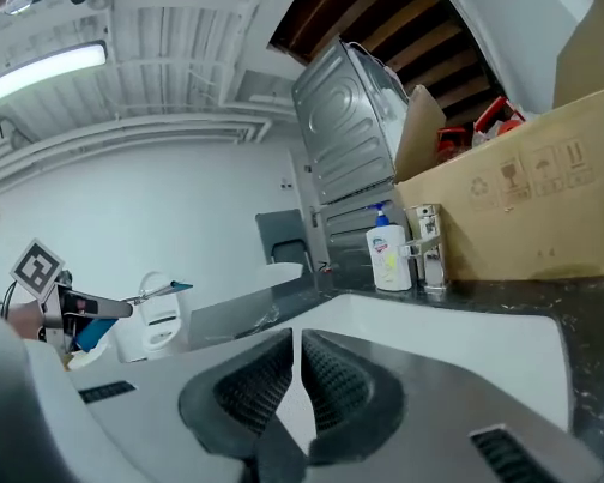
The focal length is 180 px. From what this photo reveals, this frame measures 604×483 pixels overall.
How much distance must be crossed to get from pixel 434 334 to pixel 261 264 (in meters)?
2.246

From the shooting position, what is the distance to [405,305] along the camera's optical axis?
13.39 inches

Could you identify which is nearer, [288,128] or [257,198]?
[257,198]

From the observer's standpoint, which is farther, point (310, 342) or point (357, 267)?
point (357, 267)

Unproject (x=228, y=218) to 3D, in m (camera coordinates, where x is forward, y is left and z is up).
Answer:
(2.198, 0.940, 0.290)

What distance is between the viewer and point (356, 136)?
0.754 meters

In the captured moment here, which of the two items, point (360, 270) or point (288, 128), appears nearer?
point (360, 270)

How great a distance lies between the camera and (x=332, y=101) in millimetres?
801

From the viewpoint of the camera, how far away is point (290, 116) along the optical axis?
2.317 metres

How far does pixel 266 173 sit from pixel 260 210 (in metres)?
0.605

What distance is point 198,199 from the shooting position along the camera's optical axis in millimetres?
2021

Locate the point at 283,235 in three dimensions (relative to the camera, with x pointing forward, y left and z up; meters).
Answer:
(2.398, 0.247, 0.079)

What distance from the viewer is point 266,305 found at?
486mm

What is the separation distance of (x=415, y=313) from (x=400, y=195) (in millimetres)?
275

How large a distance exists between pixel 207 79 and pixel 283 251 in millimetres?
2267

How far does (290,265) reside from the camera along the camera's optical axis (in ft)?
3.323

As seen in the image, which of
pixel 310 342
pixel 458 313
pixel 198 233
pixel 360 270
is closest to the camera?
pixel 310 342

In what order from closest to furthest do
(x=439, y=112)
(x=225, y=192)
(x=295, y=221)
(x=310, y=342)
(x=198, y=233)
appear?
(x=310, y=342)
(x=439, y=112)
(x=198, y=233)
(x=225, y=192)
(x=295, y=221)

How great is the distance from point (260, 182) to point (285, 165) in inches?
22.29

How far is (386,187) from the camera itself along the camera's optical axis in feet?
2.309

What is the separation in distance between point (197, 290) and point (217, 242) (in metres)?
0.623

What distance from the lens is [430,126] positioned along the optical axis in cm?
44.5

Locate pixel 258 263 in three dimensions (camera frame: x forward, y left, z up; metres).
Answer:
(2.343, 0.577, -0.287)
